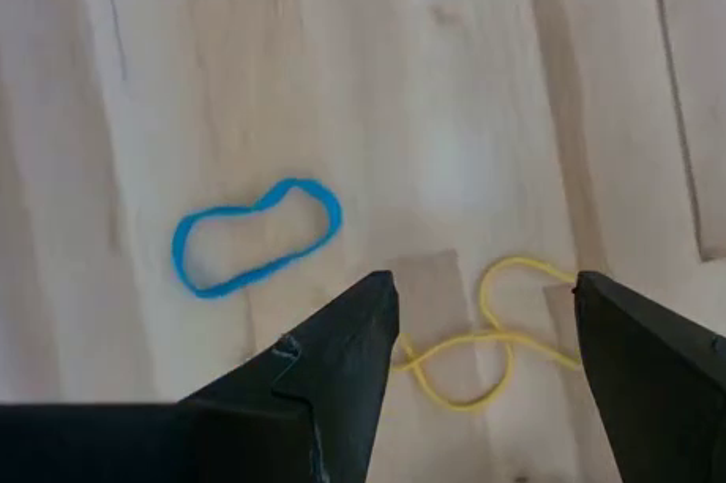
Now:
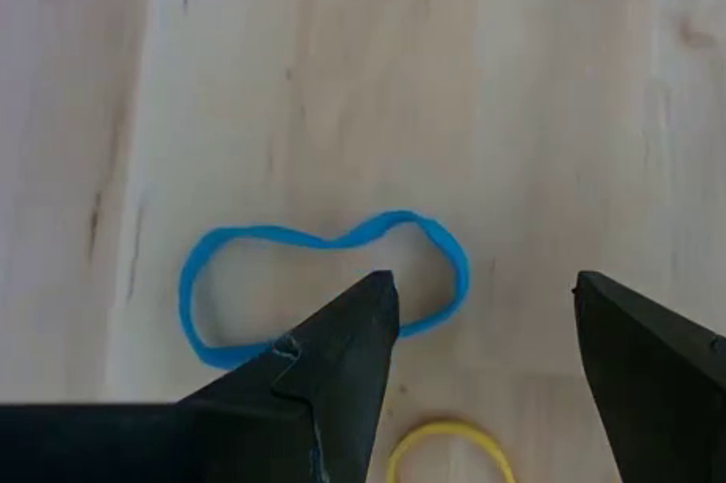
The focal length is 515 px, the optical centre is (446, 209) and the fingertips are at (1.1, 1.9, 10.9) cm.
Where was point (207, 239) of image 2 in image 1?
[182, 224]
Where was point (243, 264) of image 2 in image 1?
[207, 234]
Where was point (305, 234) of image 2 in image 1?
[236, 207]
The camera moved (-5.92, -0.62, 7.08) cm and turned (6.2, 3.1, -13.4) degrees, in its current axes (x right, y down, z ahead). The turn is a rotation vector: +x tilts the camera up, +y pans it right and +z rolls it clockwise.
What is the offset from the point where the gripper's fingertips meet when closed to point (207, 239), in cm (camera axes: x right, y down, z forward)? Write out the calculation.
Match in image 1: (182, 224)
Lens distortion: small
Corrected for the turn = (182, 224) rotated by (-6.2, -3.1, 13.4) degrees = (143, 214)
Parallax in x = 143 - 207 = -64 px
Pixels from centre = 143 - 446 = -303 px
Depth = (focal length · move right - pixels from centre · move ahead) / parallax = (515 · (-5.92) - (-303) · 7.08) / (-64) = (-3048.8 - (-2145.24)) / (-64) = -903.56 / (-64) = 14.1 cm
Right of the camera = (x - centre x) · depth / focal length = (207 - 446) · 14.1 / 515 = -6.5 cm
Down from the camera = (y - centre y) · depth / focal length = (239 - 209) · 14.1 / 515 = 0.8 cm
From the fingertips = (right, down, depth) - fingertips = (-6.5, 0.8, 14.1) - (1.1, 1.9, 10.9) = (-7.6, -1.1, 3.2) cm
Would the fingertips close on that exact spot? no
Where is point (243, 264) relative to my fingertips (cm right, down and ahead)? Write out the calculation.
Match in image 1: (207, 234)
Lens distortion: small
Corrected for the turn = (207, 234) rotated by (-6.2, -3.1, 13.4) degrees = (165, 230)
Parallax in x = 165 - 243 = -78 px
Pixels from centre = 165 - 446 = -281 px
Depth = (focal length · move right - pixels from centre · move ahead) / parallax = (515 · (-5.92) - (-281) · 7.08) / (-78) = (-3048.8 - (-1989.48)) / (-78) = -1059.32 / (-78) = 13.6 cm
Right of the camera = (x - centre x) · depth / focal length = (243 - 446) · 13.6 / 515 = -5.4 cm
Down from the camera = (y - centre y) · depth / focal length = (264 - 209) · 13.6 / 515 = 1.5 cm
From the fingertips = (right, down, depth) - fingertips = (-5.4, 1.5, 13.6) - (1.1, 1.9, 10.9) = (-6.5, -0.4, 2.7) cm
Would the fingertips close on that exact spot? no
